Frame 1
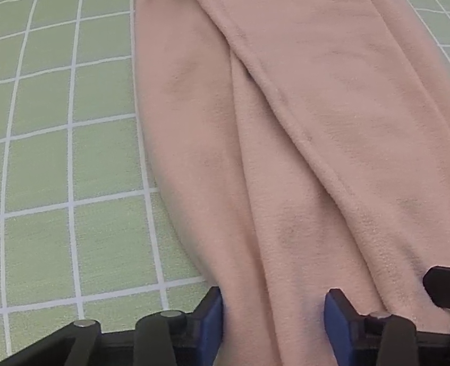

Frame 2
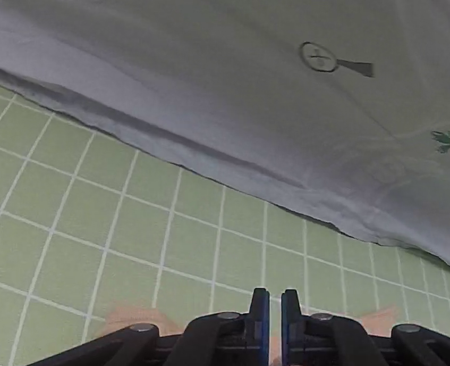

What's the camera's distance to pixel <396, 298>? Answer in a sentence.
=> I'd say 33.0 centimeters.
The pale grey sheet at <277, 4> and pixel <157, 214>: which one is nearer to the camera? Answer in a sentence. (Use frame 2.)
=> The pale grey sheet at <277, 4> is closest.
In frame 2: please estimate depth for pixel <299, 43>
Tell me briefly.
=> 24.0 centimeters from the camera.
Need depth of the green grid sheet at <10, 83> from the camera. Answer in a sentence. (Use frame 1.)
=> I'd estimate 21.6 centimeters.
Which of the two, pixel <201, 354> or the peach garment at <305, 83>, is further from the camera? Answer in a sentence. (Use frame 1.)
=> The peach garment at <305, 83> is further.
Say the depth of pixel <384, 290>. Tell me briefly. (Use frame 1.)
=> Estimated at 15.1 centimeters.
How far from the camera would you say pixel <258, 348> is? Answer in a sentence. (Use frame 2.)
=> The camera is 9.5 centimeters from pixel <258, 348>.
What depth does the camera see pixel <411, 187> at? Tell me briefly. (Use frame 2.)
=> 32.6 centimeters from the camera.
